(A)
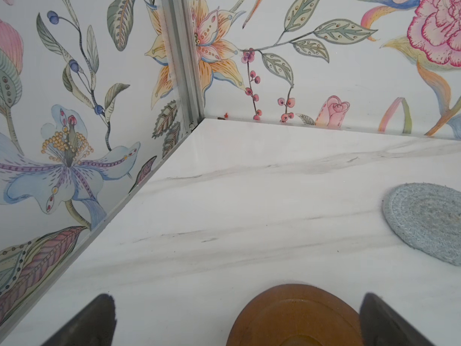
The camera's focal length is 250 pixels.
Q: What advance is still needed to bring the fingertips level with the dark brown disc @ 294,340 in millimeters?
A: 47 millimetres
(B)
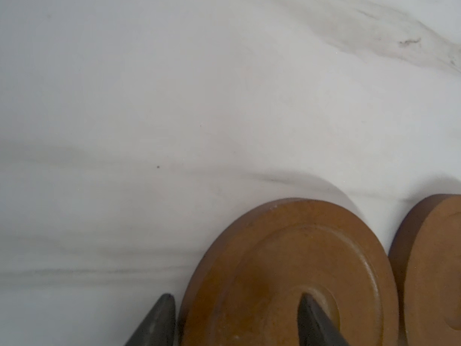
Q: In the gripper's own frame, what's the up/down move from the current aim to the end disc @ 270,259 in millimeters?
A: up by 8 millimetres
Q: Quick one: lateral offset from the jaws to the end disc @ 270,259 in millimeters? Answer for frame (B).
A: right by 15 millimetres
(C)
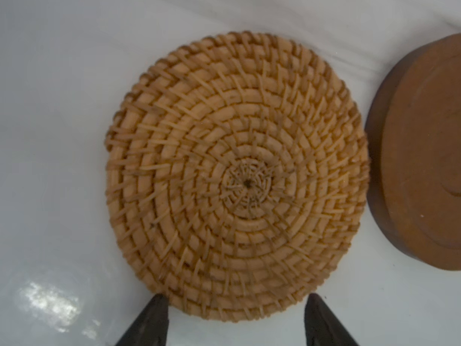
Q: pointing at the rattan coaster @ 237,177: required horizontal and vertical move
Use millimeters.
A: right by 1 millimetre, then up by 40 millimetres
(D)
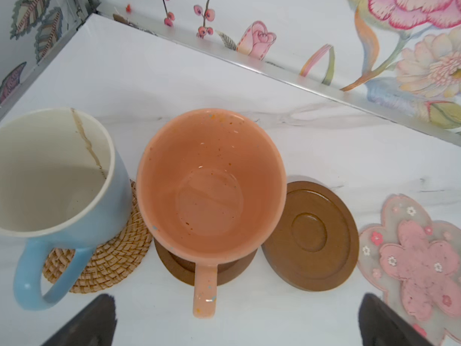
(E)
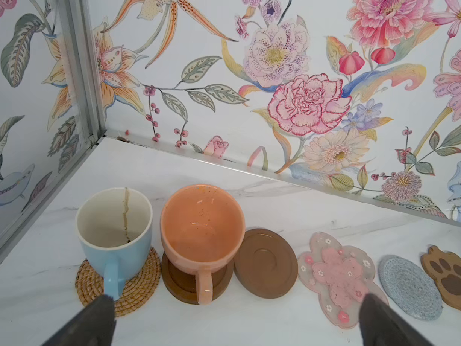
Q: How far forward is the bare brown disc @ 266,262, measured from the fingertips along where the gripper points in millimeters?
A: 243 millimetres
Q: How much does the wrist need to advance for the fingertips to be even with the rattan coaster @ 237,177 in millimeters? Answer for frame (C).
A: 24 millimetres
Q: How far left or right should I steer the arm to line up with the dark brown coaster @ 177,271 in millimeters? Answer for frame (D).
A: left by 54 millimetres
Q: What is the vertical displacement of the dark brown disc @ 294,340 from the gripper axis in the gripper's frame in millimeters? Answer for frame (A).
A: down by 96 millimetres
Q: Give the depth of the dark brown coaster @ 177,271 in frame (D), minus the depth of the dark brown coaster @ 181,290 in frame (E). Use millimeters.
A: -113 millimetres
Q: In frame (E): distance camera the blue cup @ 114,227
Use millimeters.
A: 357 millimetres
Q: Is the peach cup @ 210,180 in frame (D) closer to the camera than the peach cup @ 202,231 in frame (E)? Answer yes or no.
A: yes
